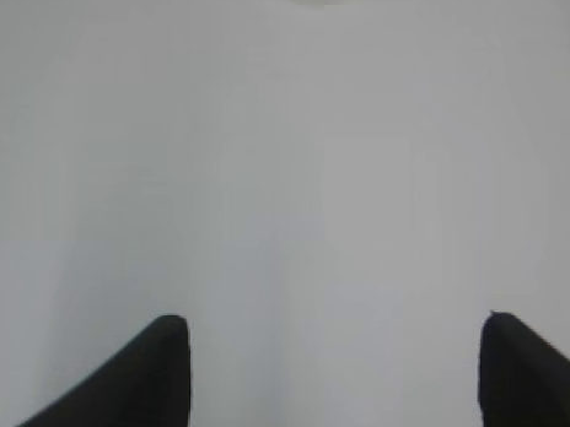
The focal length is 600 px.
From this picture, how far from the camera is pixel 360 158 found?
43.1 centimetres

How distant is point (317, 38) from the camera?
1.576 ft

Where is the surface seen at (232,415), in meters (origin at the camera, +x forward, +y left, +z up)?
(0.355, 0.030, -0.116)

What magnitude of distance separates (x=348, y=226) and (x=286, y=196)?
4.7 centimetres

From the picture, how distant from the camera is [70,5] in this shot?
1.620 feet

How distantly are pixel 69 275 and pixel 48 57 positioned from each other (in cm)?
18.1

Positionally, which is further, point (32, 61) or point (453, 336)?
point (32, 61)

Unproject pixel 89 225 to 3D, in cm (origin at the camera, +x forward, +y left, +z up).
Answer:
(40.8, 12.8, -0.7)

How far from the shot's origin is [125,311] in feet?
1.254

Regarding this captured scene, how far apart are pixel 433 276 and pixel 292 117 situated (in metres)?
0.156

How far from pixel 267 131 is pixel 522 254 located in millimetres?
198

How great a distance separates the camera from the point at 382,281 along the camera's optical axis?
39.0 cm

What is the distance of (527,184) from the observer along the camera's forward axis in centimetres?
42.1

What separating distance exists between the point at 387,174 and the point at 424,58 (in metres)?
0.113

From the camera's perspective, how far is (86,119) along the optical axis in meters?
0.446

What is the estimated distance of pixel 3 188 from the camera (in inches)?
16.55

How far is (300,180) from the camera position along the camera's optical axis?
0.423 m

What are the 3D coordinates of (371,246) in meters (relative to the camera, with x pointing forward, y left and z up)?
(0.401, -0.058, -0.022)

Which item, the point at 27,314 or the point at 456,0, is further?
the point at 456,0

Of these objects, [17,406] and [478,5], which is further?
[478,5]

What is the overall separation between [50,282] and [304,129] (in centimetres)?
19.8
